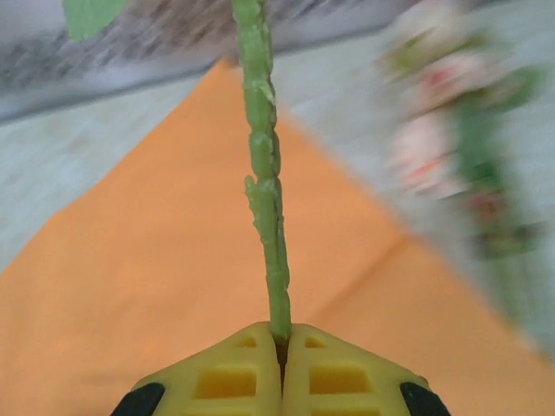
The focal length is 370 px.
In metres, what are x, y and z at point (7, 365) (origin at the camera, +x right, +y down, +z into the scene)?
(-0.305, 0.178, 0.407)

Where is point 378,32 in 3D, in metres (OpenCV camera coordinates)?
(0.106, -0.184, 0.381)

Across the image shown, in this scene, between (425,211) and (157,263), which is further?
(157,263)

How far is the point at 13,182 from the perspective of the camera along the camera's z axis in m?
0.475

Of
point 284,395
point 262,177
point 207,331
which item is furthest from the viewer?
point 207,331

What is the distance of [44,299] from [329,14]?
442 millimetres

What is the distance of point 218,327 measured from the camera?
347 mm

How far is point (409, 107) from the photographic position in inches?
13.81

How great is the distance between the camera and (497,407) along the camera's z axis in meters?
0.274

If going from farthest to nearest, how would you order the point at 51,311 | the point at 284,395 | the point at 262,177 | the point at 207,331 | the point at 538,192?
the point at 51,311
the point at 207,331
the point at 538,192
the point at 262,177
the point at 284,395

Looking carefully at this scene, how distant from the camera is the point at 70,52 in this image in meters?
0.400

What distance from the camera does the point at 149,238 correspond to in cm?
39.2

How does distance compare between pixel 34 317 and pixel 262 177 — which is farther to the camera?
pixel 34 317

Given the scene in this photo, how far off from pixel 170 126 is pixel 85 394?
30.1 cm

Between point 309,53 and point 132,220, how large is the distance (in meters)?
0.269

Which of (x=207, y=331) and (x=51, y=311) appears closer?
(x=207, y=331)

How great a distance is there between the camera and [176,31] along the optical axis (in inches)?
14.96

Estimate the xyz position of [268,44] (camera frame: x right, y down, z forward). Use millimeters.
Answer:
(-2, -33, 74)

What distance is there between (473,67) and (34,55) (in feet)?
1.476

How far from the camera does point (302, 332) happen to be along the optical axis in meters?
0.085

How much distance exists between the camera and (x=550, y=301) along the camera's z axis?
0.925ft

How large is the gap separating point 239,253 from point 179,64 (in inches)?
9.42

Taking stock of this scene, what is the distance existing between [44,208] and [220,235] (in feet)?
0.808
